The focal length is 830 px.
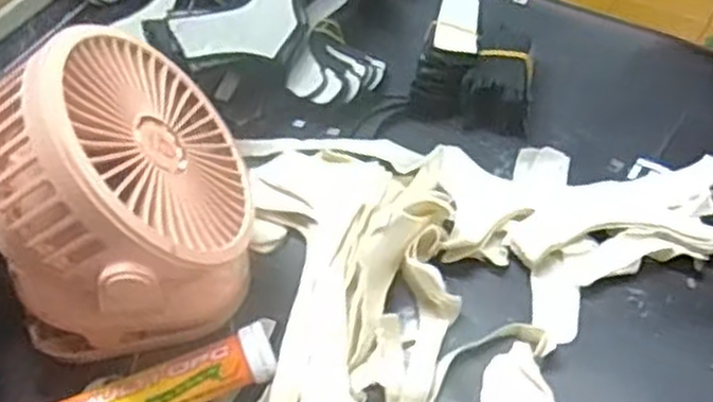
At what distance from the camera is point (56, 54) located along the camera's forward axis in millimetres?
377

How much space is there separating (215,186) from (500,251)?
16.2 centimetres

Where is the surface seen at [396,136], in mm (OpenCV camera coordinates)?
(27, -42, 543)

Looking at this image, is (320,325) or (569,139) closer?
(320,325)

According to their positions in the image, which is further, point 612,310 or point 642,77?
point 642,77

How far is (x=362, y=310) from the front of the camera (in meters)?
0.439

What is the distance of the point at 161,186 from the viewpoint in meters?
0.398

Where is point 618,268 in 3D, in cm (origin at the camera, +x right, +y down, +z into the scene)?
(14.7, 3.8, 45.1)

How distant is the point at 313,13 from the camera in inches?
22.44

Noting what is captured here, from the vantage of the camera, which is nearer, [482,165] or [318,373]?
[318,373]

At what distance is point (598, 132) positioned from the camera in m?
0.522

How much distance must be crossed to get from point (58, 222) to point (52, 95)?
52mm

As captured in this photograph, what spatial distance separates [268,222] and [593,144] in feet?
0.684

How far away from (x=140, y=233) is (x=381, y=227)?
0.419 feet

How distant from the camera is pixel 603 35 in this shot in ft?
1.887

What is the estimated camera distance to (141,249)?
1.218 feet

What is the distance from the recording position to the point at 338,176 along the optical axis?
0.490 meters

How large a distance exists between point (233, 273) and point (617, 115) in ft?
0.853

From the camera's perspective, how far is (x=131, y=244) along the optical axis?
1.211ft

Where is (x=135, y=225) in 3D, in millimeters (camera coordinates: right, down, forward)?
(-92, 11, 369)

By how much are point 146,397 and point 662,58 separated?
0.391 metres
